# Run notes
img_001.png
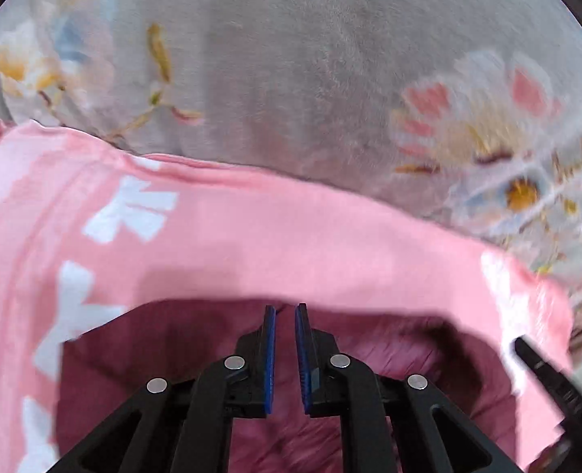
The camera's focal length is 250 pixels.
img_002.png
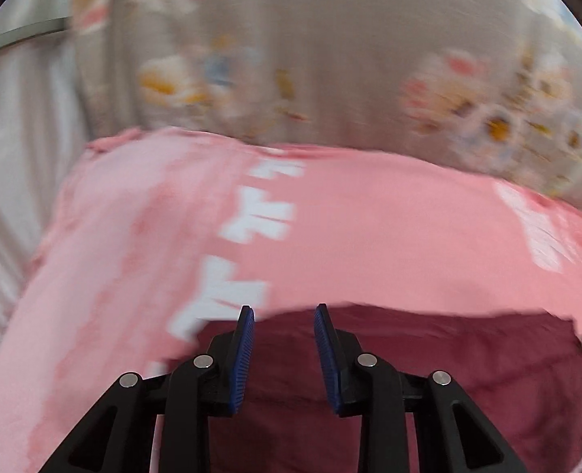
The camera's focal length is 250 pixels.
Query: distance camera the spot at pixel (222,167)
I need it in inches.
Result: Approximately 17.0 inches.
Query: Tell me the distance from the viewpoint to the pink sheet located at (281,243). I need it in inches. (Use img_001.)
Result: Roughly 9.9 inches.
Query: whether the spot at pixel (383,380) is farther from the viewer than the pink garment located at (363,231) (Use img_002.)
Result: no
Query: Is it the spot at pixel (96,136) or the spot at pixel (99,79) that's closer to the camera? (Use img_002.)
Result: That would be the spot at pixel (99,79).
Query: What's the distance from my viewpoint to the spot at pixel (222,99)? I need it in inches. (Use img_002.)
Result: Around 17.7 inches.
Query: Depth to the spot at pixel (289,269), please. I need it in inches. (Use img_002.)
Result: Close to 12.2 inches.
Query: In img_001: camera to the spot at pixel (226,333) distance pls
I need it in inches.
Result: I'd say 6.8 inches.
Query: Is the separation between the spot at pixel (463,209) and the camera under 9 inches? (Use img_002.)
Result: no
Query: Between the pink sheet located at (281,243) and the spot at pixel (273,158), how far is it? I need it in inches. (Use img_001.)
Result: That's roughly 3.9 inches.
